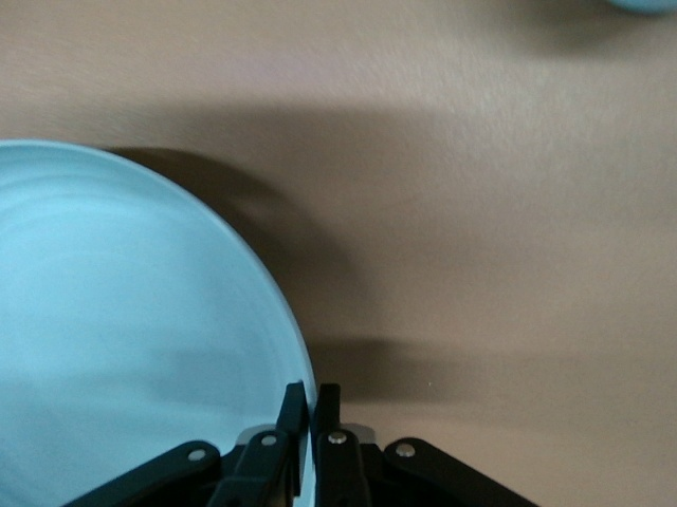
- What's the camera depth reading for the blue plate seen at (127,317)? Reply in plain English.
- The distance between the camera and the blue plate seen at (127,317) comes out to 16.4 cm.
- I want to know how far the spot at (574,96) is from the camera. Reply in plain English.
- Along the camera's viewing axis, the spot at (574,96) is 13.4 cm out.
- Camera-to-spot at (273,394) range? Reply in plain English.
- The spot at (273,394) is at a depth of 16.4 cm.
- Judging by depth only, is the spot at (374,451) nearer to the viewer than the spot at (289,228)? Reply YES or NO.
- YES.
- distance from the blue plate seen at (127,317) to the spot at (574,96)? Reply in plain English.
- Going straight from the blue plate seen at (127,317) to the spot at (574,96) covers 18.4 cm.
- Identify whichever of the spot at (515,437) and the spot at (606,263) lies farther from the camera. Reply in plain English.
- Between the spot at (515,437) and the spot at (606,263), the one lying at greater depth is the spot at (515,437).
